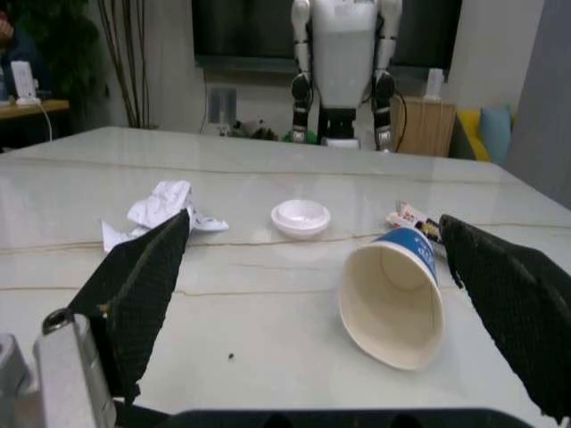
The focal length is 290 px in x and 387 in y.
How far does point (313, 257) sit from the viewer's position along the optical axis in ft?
1.28

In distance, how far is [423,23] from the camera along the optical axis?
77.63 inches

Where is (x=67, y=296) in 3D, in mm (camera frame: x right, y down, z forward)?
(-236, 64, 312)

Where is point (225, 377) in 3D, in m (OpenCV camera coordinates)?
(-0.048, 0.101, 0.242)

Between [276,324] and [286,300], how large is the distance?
0.03 metres

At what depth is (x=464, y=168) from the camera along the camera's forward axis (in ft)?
2.50

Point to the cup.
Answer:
(394, 300)

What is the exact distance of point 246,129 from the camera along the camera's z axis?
222.9cm

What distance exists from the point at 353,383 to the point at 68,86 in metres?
2.91

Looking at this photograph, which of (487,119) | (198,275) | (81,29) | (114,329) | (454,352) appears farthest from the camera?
(81,29)

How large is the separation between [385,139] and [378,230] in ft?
2.07

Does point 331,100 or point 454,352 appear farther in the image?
point 331,100

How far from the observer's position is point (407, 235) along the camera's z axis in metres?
0.29

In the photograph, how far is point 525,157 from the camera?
4.489 ft

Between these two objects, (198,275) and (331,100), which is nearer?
(198,275)

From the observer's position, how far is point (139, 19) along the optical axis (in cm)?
226.0

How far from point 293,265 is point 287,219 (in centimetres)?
7.0

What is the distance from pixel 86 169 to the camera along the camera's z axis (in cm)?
64.1
